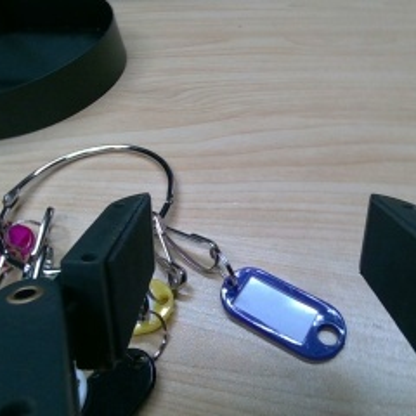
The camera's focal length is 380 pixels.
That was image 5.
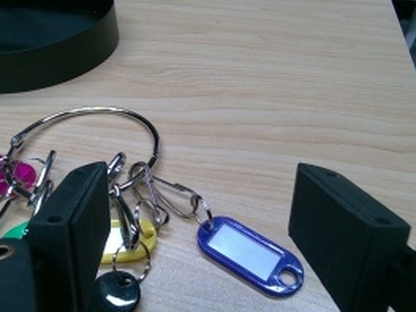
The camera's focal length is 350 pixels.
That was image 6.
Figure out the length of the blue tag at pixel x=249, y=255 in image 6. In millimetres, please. About 48 millimeters
